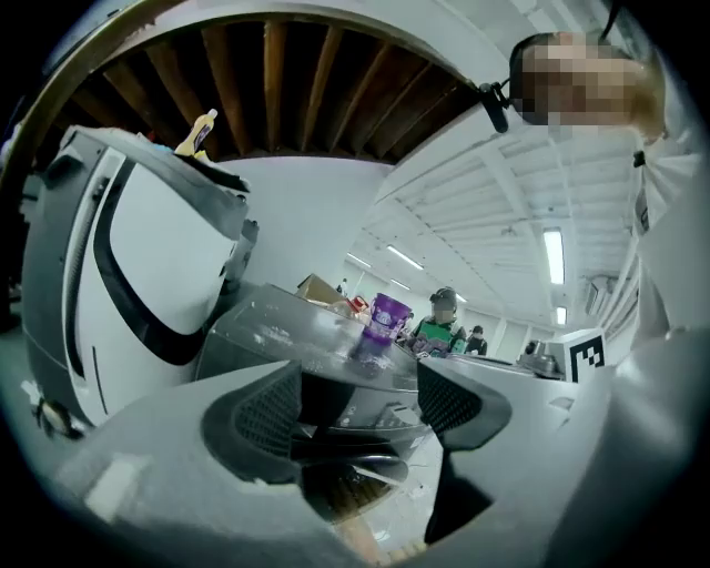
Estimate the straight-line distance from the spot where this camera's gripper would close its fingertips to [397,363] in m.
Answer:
0.37

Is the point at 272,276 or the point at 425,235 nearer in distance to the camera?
the point at 272,276

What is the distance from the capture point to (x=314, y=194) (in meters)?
1.47

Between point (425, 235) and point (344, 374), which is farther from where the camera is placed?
point (425, 235)

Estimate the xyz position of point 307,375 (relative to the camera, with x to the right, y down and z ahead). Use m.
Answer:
(-0.068, 0.132, 0.213)

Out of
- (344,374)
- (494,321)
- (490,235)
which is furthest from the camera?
(494,321)

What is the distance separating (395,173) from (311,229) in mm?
1136

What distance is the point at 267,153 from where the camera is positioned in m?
1.21

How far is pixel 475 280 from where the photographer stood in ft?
11.80

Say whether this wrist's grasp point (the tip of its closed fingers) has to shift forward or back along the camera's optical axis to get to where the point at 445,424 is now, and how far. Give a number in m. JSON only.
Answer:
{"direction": "back", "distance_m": 0.054}

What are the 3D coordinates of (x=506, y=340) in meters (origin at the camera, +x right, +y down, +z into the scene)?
(4.751, 1.844, 4.107)

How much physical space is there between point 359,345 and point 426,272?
4682 mm

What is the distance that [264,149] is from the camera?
3.874 feet

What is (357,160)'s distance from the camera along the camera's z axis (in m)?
1.57

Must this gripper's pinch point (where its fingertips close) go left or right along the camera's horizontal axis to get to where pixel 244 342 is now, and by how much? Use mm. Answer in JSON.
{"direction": "left", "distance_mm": 161}

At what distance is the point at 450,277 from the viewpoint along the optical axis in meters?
4.22

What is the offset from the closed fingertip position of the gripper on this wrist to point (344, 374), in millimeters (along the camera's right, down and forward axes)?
(-27, 99, 145)

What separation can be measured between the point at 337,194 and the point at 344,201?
0.09 meters

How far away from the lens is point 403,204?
8.422ft

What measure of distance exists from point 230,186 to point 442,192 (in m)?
2.29

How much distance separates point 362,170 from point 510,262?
283.0cm

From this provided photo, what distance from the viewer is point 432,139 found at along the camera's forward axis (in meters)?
1.12

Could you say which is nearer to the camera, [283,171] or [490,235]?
[283,171]

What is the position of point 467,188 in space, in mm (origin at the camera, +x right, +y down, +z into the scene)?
(1307, -1105, 1609)

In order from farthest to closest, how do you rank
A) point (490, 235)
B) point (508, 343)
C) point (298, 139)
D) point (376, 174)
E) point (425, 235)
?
point (508, 343) → point (425, 235) → point (490, 235) → point (376, 174) → point (298, 139)

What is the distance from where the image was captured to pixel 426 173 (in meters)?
1.47

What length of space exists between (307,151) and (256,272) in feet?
4.07
